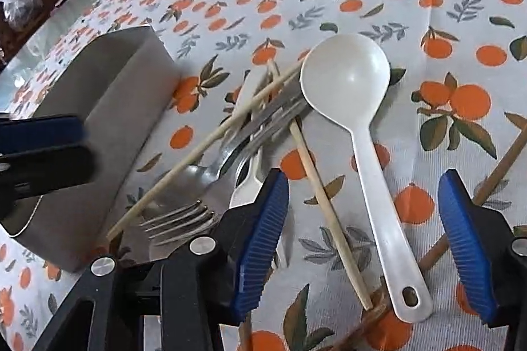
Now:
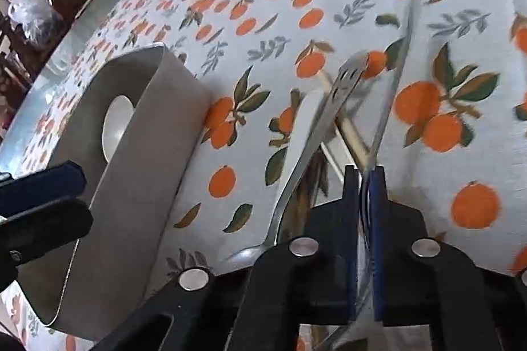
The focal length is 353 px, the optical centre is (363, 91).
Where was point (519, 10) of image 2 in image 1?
[433, 25]
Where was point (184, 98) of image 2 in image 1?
[160, 72]
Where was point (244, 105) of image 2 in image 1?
[208, 82]
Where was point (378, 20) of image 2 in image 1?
[322, 27]
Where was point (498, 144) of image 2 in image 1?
[394, 116]
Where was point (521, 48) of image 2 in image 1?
[427, 52]
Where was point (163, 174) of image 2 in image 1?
[135, 127]
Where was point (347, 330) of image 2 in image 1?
hidden
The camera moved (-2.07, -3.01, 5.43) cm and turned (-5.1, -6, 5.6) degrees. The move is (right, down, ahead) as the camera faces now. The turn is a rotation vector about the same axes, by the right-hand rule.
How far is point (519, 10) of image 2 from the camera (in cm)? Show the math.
In image 1: (433, 25)
Lens distortion: too large to triangulate
Depth ≈ 19.6 cm
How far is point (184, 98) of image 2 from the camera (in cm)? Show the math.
In image 1: (160, 72)
Lens distortion: too large to triangulate
Depth ≈ 21.6 cm
